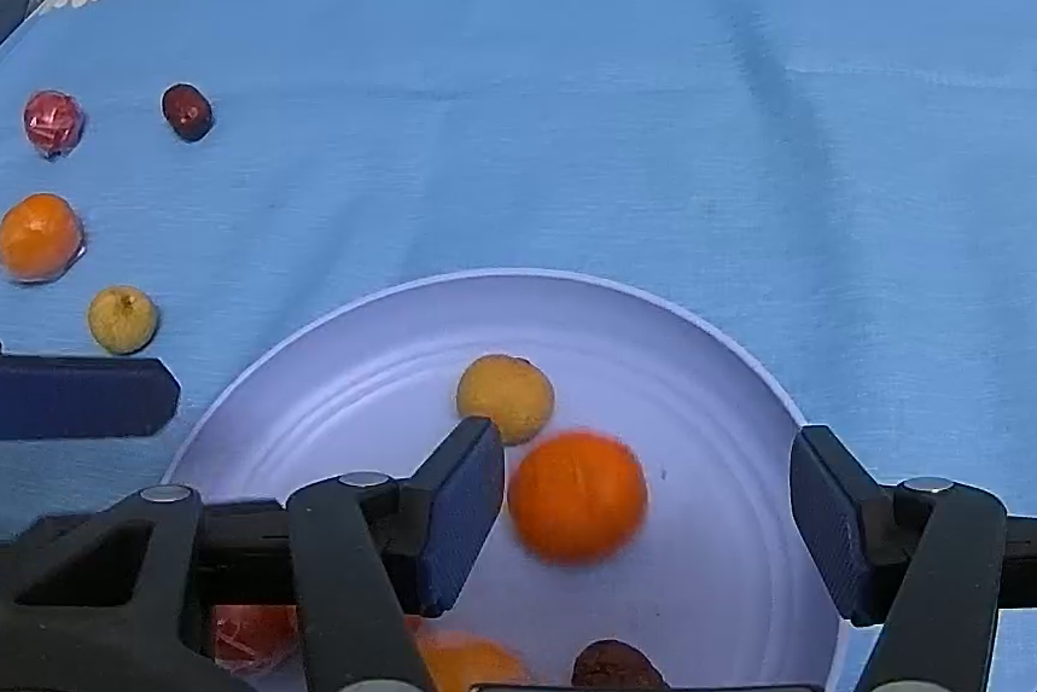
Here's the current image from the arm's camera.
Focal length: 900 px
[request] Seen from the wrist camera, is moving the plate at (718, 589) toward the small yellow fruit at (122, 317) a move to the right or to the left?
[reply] left
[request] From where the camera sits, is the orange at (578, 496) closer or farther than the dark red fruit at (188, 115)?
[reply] closer
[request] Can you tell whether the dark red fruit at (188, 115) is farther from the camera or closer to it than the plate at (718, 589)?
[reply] farther
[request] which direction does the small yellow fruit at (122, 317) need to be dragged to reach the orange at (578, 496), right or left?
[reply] right
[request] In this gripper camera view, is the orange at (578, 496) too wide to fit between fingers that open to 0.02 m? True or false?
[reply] true
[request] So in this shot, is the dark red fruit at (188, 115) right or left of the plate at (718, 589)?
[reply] left
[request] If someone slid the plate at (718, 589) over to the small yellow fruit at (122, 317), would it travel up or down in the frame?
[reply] up
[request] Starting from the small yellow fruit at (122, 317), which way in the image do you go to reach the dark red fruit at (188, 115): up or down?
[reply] up
